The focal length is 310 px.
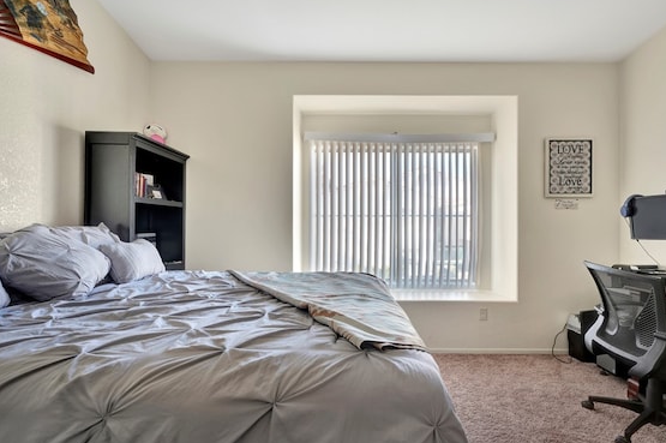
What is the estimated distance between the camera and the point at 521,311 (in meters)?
2.89

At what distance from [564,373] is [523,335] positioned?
0.48 m

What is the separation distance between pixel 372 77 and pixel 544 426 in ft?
9.76

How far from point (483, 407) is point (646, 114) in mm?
2778

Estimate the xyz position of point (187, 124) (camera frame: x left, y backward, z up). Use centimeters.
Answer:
(139, -310, 94)

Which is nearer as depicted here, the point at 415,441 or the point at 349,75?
the point at 415,441

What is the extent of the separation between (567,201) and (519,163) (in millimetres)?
578

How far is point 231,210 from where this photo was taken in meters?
3.10

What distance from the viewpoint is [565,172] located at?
115 inches

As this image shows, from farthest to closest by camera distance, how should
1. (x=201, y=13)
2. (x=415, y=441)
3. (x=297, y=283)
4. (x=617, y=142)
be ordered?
1. (x=617, y=142)
2. (x=201, y=13)
3. (x=297, y=283)
4. (x=415, y=441)

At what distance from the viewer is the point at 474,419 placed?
184 centimetres

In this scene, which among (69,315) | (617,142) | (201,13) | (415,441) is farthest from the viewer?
(617,142)

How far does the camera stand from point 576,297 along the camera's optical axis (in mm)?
2871

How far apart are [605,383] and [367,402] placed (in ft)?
8.49

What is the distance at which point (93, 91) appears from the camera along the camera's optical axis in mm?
2377

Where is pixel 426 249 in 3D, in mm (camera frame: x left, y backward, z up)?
(-1035, -3410, -304)

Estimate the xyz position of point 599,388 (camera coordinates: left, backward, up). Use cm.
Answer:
(-194, -219, -121)

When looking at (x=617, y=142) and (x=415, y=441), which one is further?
(x=617, y=142)

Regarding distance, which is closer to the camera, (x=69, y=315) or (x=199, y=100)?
(x=69, y=315)

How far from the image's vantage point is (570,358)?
2.71 metres

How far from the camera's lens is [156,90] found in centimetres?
311

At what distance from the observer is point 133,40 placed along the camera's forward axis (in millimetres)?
2828

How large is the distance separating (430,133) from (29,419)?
3.52 m
